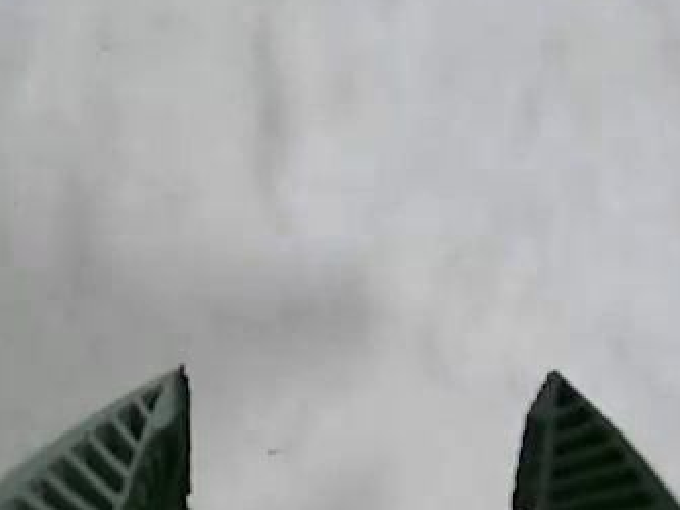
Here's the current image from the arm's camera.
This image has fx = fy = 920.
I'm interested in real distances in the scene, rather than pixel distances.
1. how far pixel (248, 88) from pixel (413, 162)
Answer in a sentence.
In the real scene, pixel (248, 88) and pixel (413, 162) are separated by 0.031 metres, point to point.
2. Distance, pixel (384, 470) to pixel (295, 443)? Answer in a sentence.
Taking depth into account, pixel (384, 470) and pixel (295, 443) are 0.015 metres apart.
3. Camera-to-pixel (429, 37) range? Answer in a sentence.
Measured from the camera, pixel (429, 37) is 0.155 metres away.
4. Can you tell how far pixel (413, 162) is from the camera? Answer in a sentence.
The depth of pixel (413, 162) is 0.155 metres.
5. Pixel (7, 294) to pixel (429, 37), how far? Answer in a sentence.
The direct distance between pixel (7, 294) and pixel (429, 37) works out to 0.085 metres.
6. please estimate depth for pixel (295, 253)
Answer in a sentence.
Pixel (295, 253) sits 0.156 metres from the camera.
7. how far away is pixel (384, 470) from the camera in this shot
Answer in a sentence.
From the viewpoint of this photo, pixel (384, 470) is 0.156 metres away.
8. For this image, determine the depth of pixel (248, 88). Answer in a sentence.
In camera coordinates, pixel (248, 88) has a depth of 0.156 metres.
